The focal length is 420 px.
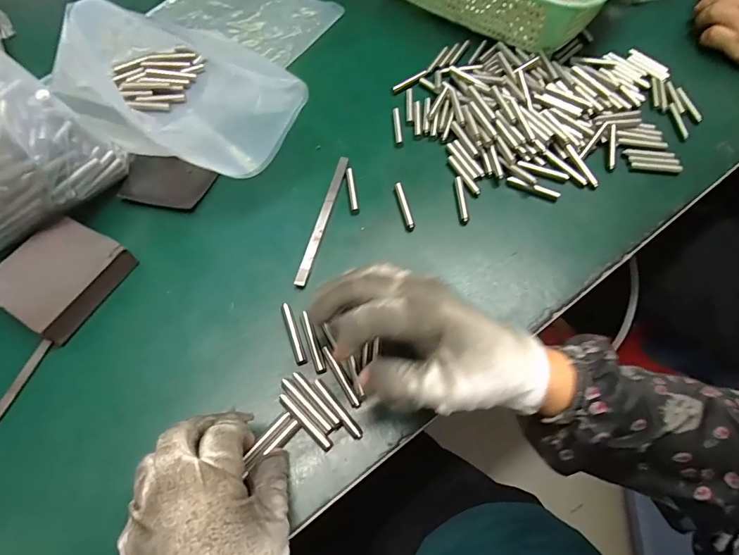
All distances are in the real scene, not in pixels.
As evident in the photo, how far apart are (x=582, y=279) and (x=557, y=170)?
0.373ft

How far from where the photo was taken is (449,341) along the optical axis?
0.23 metres

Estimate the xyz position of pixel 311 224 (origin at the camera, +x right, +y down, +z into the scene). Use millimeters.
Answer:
(-50, -46, 360)

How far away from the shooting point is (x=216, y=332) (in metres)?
0.32

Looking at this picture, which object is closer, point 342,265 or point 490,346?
point 490,346

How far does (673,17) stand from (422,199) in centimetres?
46.1

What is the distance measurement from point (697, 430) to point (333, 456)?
0.714 feet

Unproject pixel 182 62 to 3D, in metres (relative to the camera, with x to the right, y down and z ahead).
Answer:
(-0.201, -0.231, 0.451)

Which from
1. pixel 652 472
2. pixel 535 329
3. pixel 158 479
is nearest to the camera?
pixel 158 479

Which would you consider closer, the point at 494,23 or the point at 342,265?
the point at 342,265

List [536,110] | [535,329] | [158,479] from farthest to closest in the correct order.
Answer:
[536,110] > [535,329] > [158,479]

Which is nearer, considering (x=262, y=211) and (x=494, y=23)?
(x=262, y=211)

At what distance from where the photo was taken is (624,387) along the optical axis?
9.61 inches

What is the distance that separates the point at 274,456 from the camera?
0.27 m

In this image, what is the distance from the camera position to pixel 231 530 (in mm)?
207

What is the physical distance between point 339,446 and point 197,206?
23.7 centimetres

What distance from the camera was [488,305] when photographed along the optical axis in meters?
0.33

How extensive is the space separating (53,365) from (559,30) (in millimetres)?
557

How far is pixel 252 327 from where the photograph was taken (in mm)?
321

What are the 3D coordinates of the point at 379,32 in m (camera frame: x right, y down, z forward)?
(0.012, -0.297, 0.509)

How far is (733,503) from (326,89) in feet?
1.53

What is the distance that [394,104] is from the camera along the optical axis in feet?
1.44

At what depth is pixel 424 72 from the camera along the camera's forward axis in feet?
1.51
